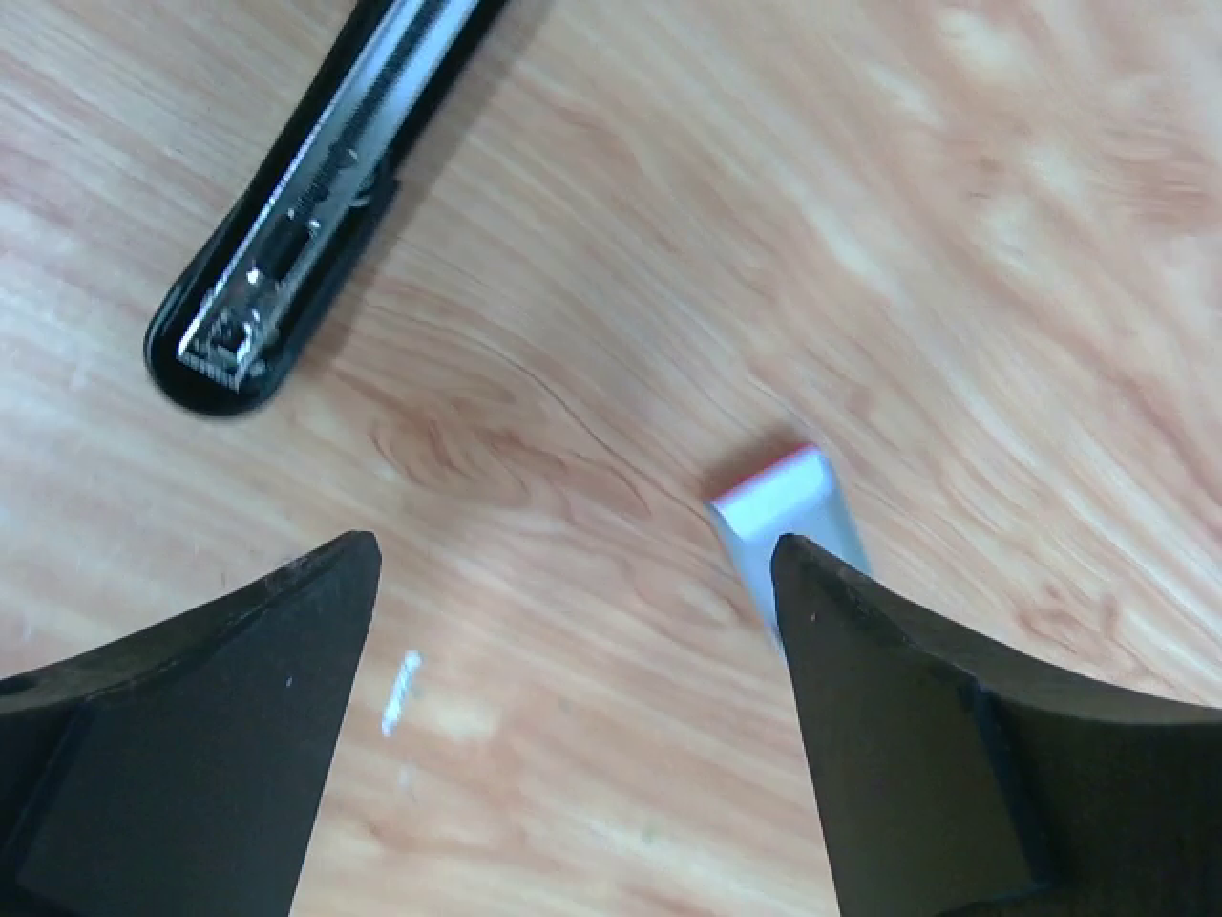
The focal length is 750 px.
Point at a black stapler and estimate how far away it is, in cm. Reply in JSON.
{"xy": [231, 329], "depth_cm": 15.1}
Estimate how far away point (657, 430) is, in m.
0.216
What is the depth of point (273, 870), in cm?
10.4
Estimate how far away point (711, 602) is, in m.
0.239
